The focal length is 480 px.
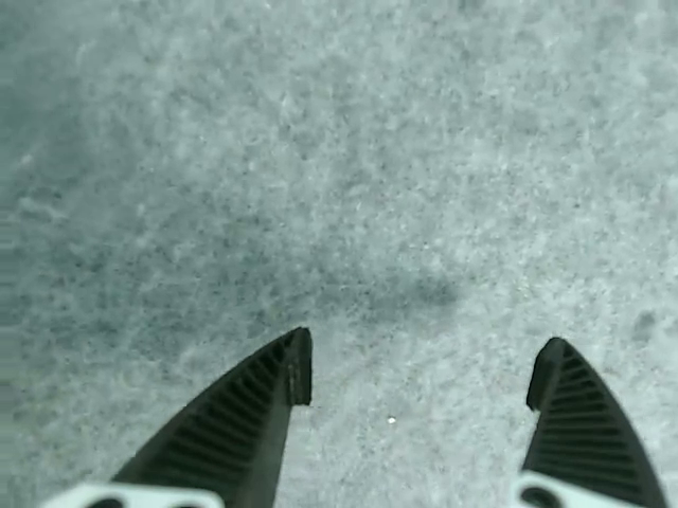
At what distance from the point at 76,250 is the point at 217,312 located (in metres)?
0.042

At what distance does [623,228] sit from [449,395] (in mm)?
72

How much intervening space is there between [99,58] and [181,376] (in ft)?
0.298

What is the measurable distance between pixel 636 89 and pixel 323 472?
147 millimetres

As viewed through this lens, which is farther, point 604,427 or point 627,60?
point 627,60

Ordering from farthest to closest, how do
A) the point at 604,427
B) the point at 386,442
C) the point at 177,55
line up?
1. the point at 386,442
2. the point at 177,55
3. the point at 604,427

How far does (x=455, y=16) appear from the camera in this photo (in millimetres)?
131

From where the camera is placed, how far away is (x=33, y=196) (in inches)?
5.17

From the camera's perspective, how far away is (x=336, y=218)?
0.449 ft

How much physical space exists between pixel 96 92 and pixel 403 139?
83mm

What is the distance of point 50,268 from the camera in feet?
0.441

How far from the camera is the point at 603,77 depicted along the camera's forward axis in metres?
0.135

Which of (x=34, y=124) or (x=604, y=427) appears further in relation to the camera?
(x=34, y=124)

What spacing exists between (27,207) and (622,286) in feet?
0.568

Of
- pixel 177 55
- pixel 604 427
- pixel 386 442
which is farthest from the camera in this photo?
pixel 386 442

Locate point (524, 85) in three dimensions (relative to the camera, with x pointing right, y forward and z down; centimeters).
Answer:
(4.9, 13.4, -4.7)

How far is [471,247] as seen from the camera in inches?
5.53

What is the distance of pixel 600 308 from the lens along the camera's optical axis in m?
0.146

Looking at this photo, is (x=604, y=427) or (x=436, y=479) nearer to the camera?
(x=604, y=427)

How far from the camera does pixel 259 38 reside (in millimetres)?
128

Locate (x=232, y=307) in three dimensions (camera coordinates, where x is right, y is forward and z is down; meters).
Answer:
(-0.035, 0.140, 0.015)

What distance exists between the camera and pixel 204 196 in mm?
134

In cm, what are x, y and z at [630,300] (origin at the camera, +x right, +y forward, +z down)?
(8.5, 14.6, 1.4)
